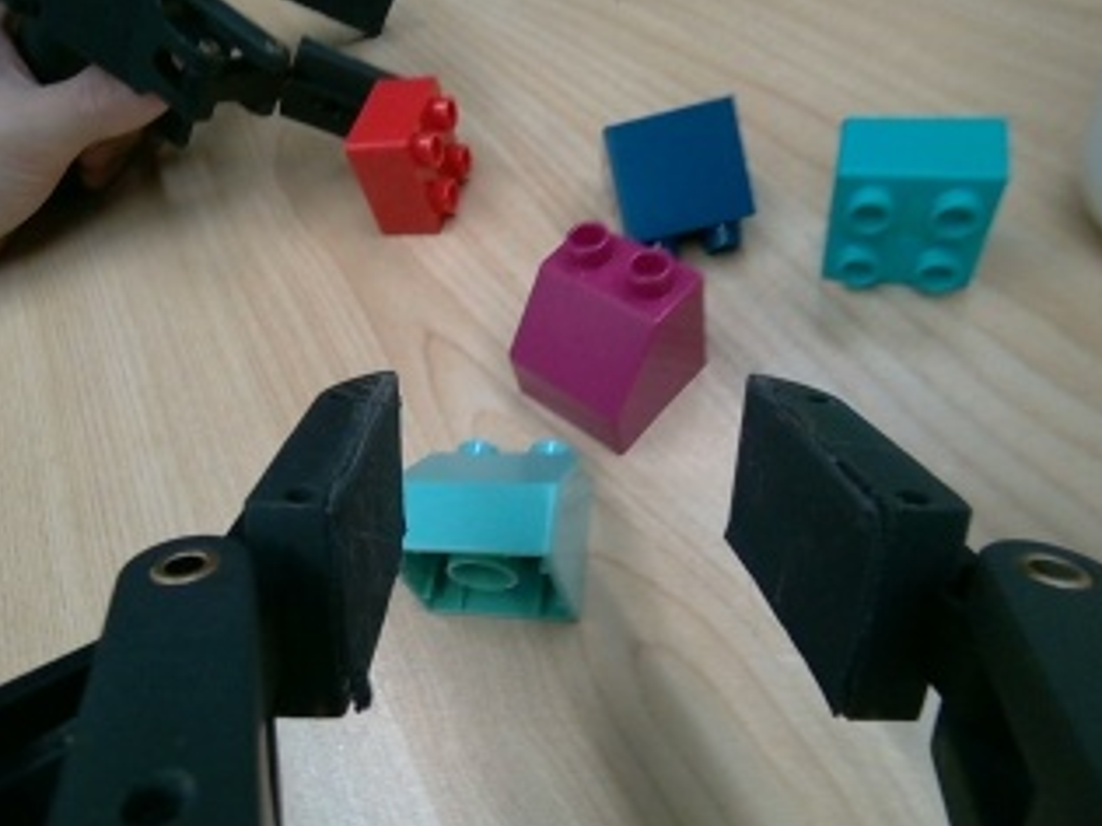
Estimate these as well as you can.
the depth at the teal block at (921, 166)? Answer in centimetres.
15.2 centimetres
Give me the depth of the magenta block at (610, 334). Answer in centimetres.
15.5 centimetres
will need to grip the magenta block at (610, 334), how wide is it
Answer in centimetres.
3.9 centimetres
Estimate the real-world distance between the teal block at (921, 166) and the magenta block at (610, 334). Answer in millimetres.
71 millimetres
